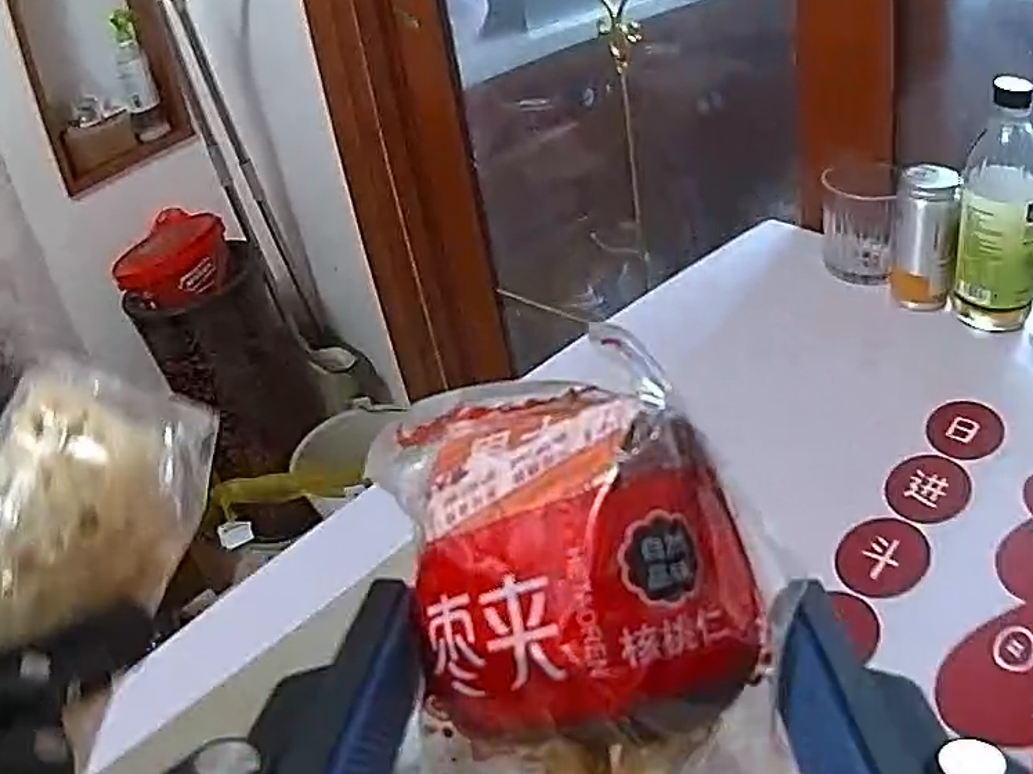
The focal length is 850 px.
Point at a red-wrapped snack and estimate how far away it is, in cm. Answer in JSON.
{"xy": [600, 621], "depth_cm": 10.0}
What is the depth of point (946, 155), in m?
0.675
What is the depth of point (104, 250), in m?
1.370
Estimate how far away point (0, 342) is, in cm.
131.2
